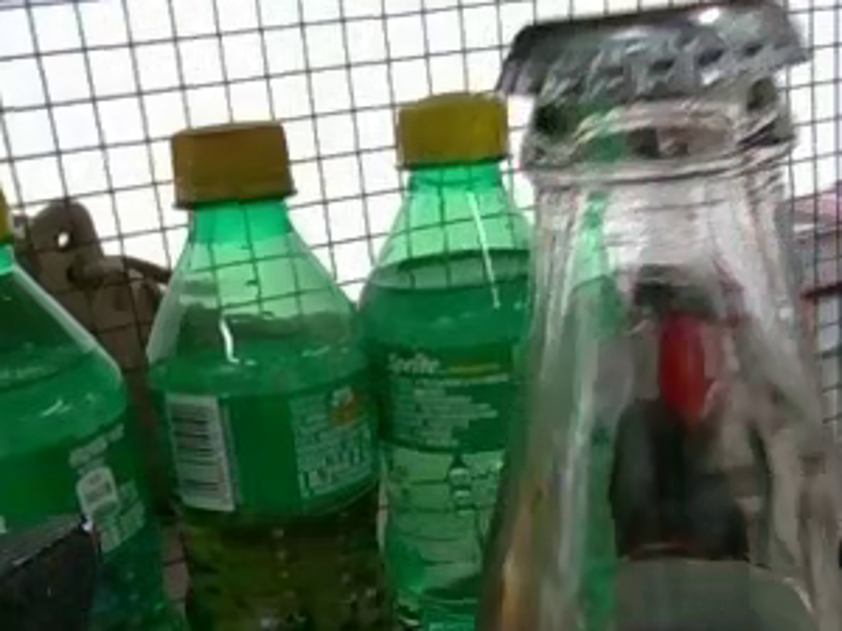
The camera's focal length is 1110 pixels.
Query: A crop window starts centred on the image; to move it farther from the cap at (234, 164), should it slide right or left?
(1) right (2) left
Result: (1)
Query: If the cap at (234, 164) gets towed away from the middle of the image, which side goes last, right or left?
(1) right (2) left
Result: (1)
